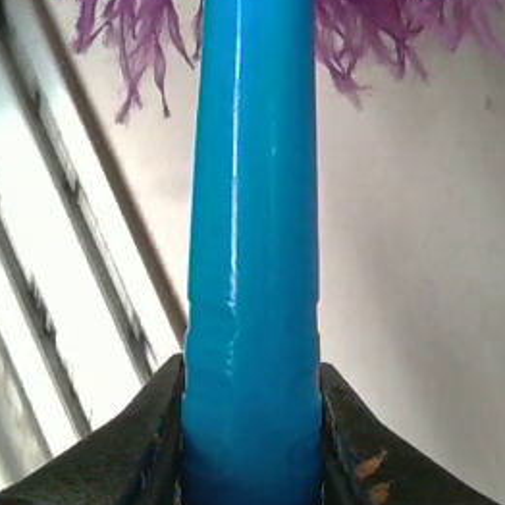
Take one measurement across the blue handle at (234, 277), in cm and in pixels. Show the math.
Real span ≈ 1.9 cm
Opposite edges: (189, 277), (317, 279)
Span in the image = √((317 - 189)² + (279 - 277)²) = 128 px
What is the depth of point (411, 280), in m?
0.25
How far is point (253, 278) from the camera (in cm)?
11.0
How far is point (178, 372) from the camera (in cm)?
13.3
